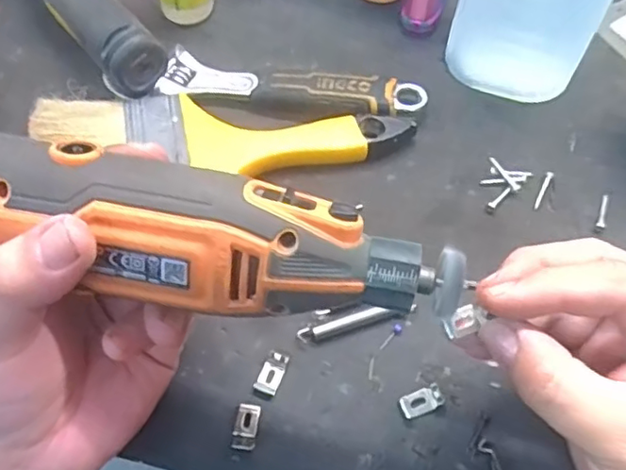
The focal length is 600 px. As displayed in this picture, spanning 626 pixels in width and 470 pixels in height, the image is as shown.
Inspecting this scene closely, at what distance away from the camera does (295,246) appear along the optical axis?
20.6cm

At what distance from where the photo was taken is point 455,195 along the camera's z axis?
358mm

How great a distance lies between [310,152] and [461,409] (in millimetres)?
165

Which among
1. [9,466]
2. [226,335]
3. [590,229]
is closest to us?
[9,466]

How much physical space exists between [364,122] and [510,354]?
0.610 ft

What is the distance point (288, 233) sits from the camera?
205mm

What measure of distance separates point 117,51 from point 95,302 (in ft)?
0.519

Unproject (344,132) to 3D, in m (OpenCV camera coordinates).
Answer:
(0.019, -0.061, 0.362)

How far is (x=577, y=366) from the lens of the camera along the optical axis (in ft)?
0.713

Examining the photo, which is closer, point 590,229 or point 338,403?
point 338,403

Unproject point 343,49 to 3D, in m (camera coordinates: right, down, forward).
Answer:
(0.021, -0.129, 0.421)

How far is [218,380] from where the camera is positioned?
29.8 centimetres

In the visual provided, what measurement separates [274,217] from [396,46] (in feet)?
0.863

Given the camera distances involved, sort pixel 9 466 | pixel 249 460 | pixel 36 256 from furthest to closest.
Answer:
pixel 249 460 → pixel 9 466 → pixel 36 256

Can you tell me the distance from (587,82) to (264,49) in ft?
0.725

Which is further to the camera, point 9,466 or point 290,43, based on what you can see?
point 290,43

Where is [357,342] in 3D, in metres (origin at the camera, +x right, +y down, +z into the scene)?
(0.023, 0.055, 0.310)

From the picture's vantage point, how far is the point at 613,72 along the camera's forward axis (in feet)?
1.359

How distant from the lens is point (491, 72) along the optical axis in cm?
39.5

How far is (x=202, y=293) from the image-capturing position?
21.0cm

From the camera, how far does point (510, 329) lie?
23.0 cm

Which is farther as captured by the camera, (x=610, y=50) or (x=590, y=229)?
(x=610, y=50)

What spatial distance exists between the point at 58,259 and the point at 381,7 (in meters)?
0.338
